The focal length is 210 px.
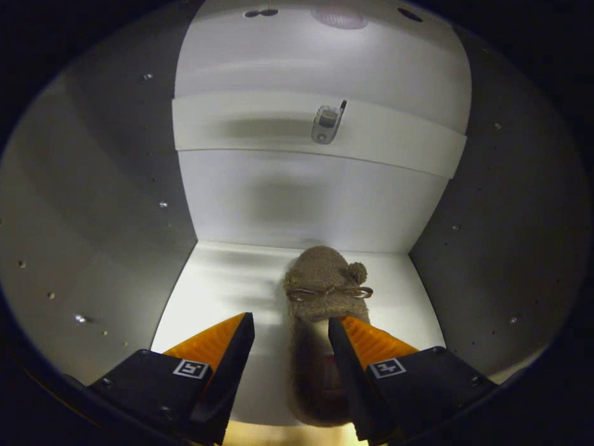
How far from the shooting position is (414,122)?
168mm

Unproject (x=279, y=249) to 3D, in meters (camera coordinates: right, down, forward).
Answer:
(-0.024, 0.042, 0.288)

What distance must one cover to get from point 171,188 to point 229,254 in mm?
128

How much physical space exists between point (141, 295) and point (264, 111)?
0.232 meters

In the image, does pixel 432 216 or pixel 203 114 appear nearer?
pixel 203 114

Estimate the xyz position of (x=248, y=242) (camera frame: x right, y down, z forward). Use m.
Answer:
(-0.069, 0.030, 0.285)

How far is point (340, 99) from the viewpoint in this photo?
0.528 ft

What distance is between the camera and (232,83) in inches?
5.83

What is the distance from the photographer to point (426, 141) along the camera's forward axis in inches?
7.09

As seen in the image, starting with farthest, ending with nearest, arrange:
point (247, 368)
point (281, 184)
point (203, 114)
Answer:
point (281, 184) → point (203, 114) → point (247, 368)

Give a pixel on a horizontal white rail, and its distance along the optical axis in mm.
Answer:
[239,123], 177 mm

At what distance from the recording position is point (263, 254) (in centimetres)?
27.7

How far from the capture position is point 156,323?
15.8cm

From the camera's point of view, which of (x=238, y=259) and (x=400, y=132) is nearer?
(x=400, y=132)

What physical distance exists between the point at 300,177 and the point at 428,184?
0.159m

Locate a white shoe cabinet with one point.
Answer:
(93, 202)

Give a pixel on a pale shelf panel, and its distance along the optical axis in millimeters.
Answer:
(220, 291), 218 millimeters

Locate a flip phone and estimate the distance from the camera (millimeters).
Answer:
[326,123], 178 millimeters

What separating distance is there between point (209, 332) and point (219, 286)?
12.7 centimetres

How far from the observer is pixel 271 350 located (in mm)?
165

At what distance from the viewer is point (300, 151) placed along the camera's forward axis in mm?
199
